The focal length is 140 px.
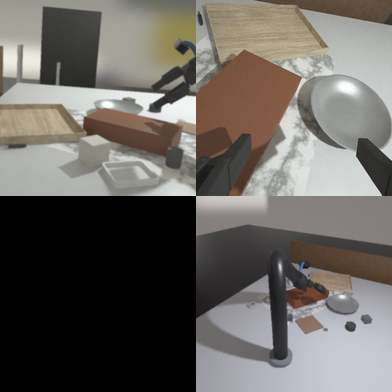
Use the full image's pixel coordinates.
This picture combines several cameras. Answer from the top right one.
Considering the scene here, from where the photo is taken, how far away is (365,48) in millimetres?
468

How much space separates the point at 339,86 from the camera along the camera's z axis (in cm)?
32.4

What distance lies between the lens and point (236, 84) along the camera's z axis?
0.730ft

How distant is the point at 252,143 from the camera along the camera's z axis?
0.595ft

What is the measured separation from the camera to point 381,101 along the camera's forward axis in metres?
0.306

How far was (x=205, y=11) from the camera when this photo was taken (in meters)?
0.379

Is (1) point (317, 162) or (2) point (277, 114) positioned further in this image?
(1) point (317, 162)

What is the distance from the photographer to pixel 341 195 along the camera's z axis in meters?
0.218

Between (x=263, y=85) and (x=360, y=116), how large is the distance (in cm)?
21.6

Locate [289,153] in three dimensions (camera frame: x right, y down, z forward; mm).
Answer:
(-8, 91, 233)

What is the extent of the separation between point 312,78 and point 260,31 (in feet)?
0.645

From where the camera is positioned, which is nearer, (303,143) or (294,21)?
(303,143)

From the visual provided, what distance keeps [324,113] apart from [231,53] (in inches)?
9.62

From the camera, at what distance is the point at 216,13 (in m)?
0.381

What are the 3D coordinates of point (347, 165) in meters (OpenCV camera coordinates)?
(0.092, 0.116, 0.246)

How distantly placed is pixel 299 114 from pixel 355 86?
0.150 metres

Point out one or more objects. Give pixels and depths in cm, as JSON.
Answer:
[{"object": "box", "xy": [228, 115], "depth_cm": 19.3}, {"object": "bowl", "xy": [350, 112], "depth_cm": 30.5}, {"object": "tray", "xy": [263, 31], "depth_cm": 38.4}, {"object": "plug", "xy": [200, 18], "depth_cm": 34.5}]

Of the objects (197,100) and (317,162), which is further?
(317,162)
